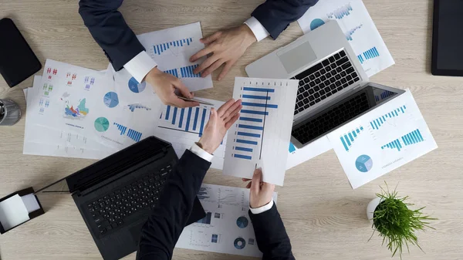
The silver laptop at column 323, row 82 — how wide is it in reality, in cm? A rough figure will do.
The silver laptop at column 323, row 82: about 33 cm.
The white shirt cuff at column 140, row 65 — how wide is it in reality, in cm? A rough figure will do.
The white shirt cuff at column 140, row 65: about 8 cm.
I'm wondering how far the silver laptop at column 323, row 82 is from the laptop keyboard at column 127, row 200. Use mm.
That's roughly 686 mm.
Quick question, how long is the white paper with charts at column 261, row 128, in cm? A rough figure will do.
29 cm.
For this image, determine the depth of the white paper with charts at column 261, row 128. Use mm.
The depth is 1410 mm.
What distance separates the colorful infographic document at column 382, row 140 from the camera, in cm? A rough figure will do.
It's about 150 cm away.
